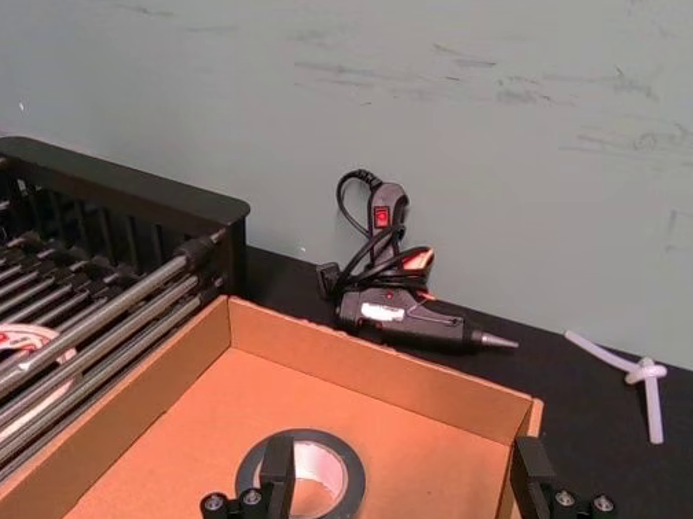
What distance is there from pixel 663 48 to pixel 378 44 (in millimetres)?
164

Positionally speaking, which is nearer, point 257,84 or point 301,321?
point 301,321

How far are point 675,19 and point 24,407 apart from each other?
0.361 metres

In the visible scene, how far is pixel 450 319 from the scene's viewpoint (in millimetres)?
358

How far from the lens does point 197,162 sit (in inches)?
18.17

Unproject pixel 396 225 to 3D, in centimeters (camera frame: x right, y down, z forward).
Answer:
(3.5, -2.3, 37.0)

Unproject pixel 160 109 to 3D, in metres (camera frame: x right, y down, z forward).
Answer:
(-0.149, -0.121, 0.453)

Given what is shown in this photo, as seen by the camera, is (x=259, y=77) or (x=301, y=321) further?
(x=259, y=77)

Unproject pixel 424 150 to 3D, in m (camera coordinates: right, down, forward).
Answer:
(0.053, -0.073, 0.367)

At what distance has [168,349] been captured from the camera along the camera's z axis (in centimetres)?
29.8

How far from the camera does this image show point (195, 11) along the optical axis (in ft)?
1.308

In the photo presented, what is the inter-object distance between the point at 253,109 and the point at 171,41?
79 mm

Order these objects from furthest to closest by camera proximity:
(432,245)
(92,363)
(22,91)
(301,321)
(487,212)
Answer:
(22,91) → (432,245) → (487,212) → (301,321) → (92,363)

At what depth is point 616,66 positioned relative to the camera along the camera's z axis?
0.295 m

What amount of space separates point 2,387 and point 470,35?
0.297 metres

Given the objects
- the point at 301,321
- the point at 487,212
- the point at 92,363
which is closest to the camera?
the point at 92,363

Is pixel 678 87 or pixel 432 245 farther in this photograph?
pixel 432 245

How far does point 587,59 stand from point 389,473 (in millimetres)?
253

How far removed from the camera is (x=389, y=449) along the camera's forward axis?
0.293 meters

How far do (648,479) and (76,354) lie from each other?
30.5cm

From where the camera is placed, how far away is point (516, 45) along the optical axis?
0.313 meters

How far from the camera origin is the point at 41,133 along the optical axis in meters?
0.530

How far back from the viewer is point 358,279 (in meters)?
0.362
